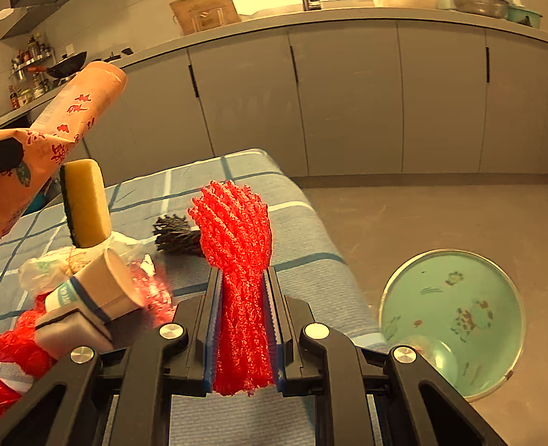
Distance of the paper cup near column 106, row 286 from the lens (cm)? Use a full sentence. The depth at the paper cup near column 106, row 286 is 21.2 centimeters.
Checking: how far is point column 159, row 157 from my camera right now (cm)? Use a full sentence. In this image, the depth of point column 159, row 157 is roughly 136.3 centimeters.
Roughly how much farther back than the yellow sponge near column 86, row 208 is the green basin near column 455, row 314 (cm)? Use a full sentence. From the viewpoint, the green basin near column 455, row 314 is farther than the yellow sponge near column 86, row 208 by approximately 25.1 centimeters.
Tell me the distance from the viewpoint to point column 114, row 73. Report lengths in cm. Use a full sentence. From where the picture was taken, point column 114, row 73 is about 18.9 centimeters away.
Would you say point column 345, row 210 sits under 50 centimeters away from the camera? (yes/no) No.
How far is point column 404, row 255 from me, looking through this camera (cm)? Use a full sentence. By my estimate, point column 404, row 255 is 93.0 centimeters from the camera.
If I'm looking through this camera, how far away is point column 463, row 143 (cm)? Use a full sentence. Measured from the camera, point column 463, row 143 is 104.4 centimeters away.
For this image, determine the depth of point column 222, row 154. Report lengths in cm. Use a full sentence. From where the picture was taken, point column 222, row 154 is about 129.8 centimeters away.
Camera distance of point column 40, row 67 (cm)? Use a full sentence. The estimated depth of point column 40, row 67 from the camera is 115.7 centimeters.
